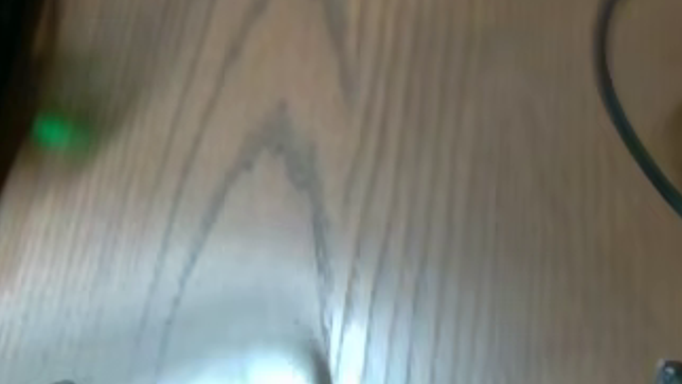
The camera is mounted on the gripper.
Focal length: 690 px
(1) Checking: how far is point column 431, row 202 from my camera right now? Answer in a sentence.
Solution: Point column 431, row 202 appears at a camera distance of 253 millimeters.
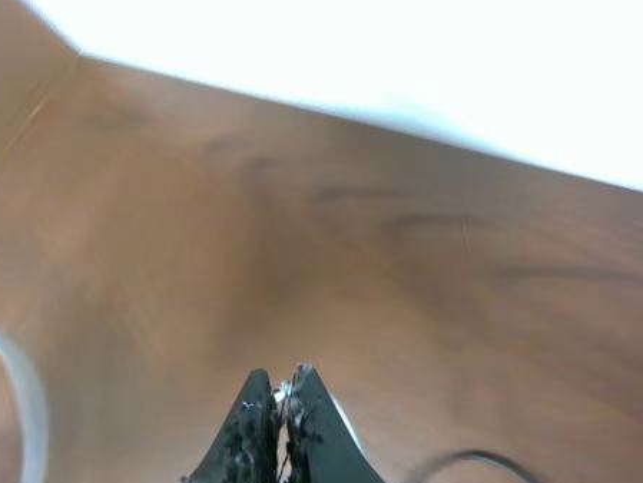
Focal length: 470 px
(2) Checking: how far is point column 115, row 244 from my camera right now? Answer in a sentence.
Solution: Point column 115, row 244 appears at a camera distance of 615 millimeters.
